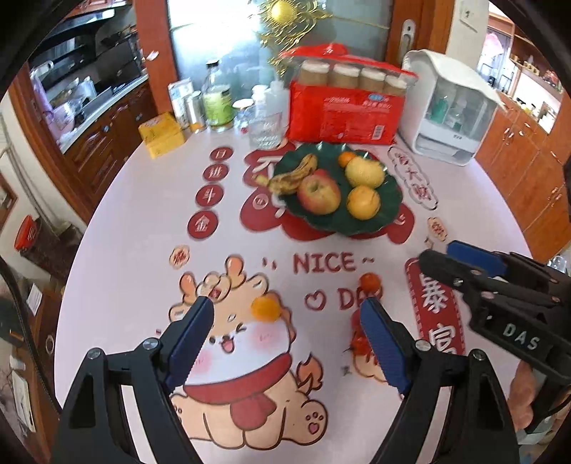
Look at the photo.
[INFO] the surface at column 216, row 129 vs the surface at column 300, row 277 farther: The surface at column 216, row 129
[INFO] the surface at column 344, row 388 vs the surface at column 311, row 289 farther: The surface at column 311, row 289
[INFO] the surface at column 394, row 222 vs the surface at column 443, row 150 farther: The surface at column 443, row 150
